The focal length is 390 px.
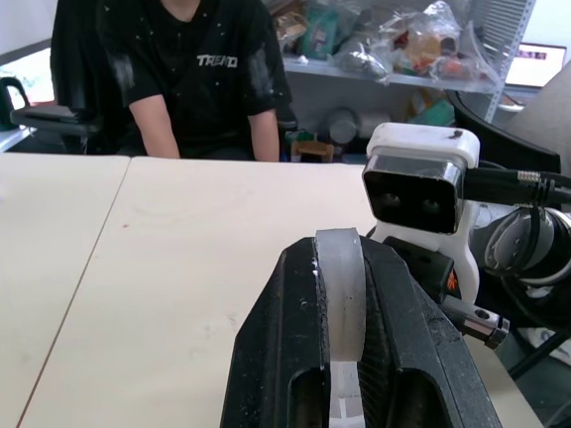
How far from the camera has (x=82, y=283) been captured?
0.38 meters

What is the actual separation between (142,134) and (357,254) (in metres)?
0.94

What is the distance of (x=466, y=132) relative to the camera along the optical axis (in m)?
0.16

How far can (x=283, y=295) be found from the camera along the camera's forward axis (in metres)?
0.07

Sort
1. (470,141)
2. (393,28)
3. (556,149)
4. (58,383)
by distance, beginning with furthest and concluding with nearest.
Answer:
(393,28) → (556,149) → (58,383) → (470,141)

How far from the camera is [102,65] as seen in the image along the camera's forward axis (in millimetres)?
978

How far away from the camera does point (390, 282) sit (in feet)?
0.25

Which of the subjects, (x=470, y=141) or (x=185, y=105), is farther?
(x=185, y=105)

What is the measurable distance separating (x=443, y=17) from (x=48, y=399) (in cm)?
151.6

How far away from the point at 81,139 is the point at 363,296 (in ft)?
3.68

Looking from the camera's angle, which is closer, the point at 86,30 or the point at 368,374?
the point at 368,374

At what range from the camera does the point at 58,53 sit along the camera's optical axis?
3.306ft

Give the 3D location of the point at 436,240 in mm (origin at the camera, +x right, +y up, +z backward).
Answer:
(77, -14, -198)

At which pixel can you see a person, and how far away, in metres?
(190, 71), 0.918 metres

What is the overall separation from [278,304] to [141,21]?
97.2 cm

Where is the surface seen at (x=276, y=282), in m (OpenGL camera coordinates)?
(-0.002, -0.014, -0.078)

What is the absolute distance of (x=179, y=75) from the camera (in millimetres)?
920

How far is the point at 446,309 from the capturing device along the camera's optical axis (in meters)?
0.19
